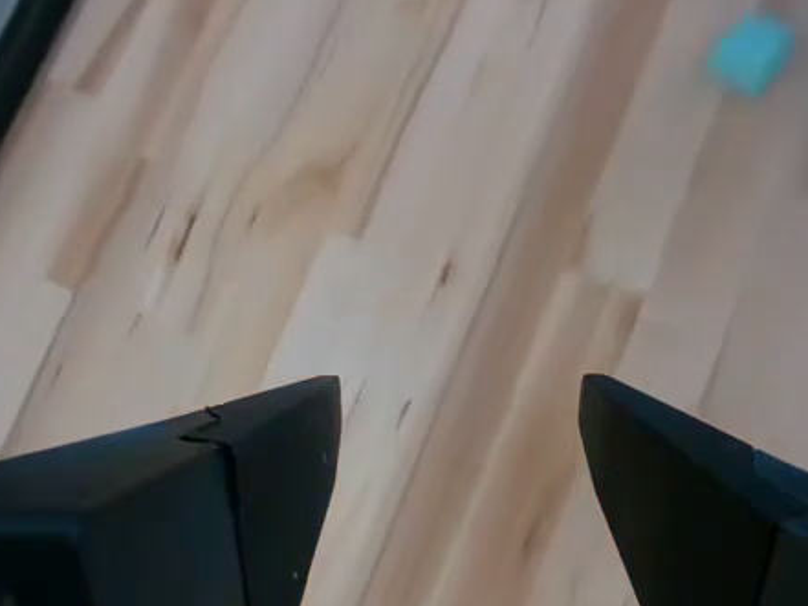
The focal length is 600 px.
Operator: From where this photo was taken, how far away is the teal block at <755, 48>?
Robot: The depth is 32 cm.
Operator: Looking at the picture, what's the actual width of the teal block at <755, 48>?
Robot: I'd estimate 3 cm.
